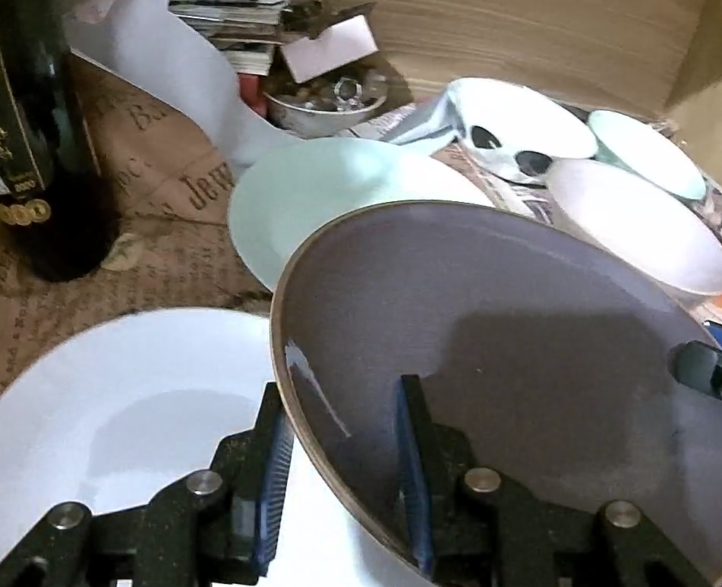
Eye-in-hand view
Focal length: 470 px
Q1. For this image, determine the depth of the mint plate at (316, 193). In cm, please. Number only.
A1. 32.2

Q2. Distance, the dark grey plate at (506, 345) to the dark wine bottle at (5, 33)? In cm, please. Number only.
A2. 25.5

Q3. Find the distance between the spot at (559, 112) and the camera. In cm, please. Number only.
A3. 40.5

Q4. For this image, determine the depth of the white plate at (104, 451). In cm, please. Number only.
A4. 17.6

